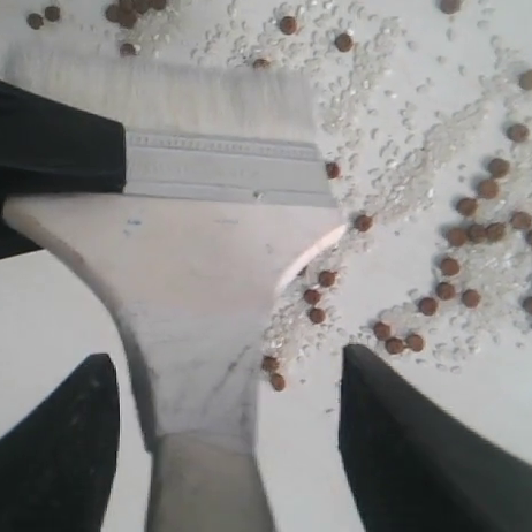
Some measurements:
In the left-right direction, the cream handle at (197, 279) is displaced from the claw by 0.6 cm to the left.
Judging by the wrist camera, the tool tip reaches alignment with the cream handle at (197, 279) by moving up.
Along the tool axis, the cream handle at (197, 279) sits beyond the tool tip by 1.5 cm.
